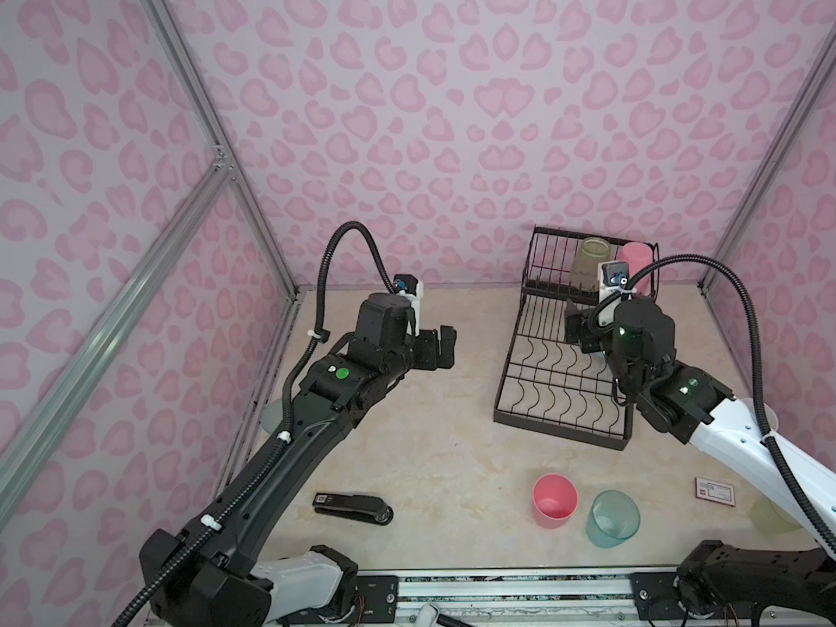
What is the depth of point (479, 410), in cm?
98.4
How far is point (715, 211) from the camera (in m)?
1.084
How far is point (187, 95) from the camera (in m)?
0.831
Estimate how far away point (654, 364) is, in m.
0.528
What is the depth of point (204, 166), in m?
0.899
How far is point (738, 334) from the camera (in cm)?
114.9
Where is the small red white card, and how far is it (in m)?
(702, 488), 0.859 m
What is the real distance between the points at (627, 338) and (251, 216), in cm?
92.8
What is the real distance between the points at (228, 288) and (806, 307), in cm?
125.7
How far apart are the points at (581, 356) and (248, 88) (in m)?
0.916
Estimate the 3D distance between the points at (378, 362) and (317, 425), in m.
0.110
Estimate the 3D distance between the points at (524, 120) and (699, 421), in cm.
70.3
